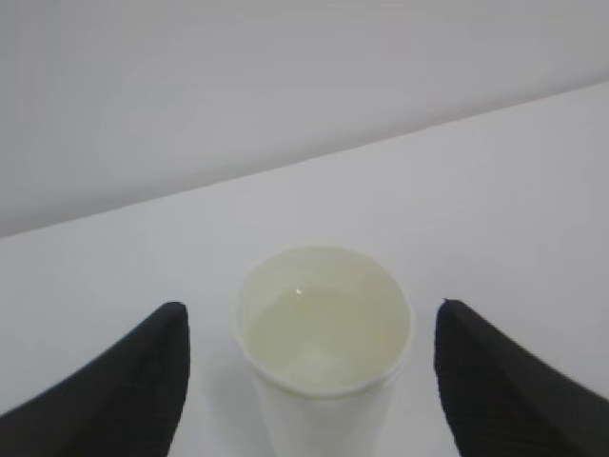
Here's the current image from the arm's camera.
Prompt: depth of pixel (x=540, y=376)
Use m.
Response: 0.080 m

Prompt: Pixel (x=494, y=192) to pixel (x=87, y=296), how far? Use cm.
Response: 33.5 cm

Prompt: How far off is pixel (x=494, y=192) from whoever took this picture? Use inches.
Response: 16.2 in

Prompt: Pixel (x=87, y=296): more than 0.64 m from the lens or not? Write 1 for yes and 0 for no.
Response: 0

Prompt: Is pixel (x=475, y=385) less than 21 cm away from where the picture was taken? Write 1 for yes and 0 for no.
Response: 1

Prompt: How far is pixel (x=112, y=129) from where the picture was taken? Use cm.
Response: 37.5 cm

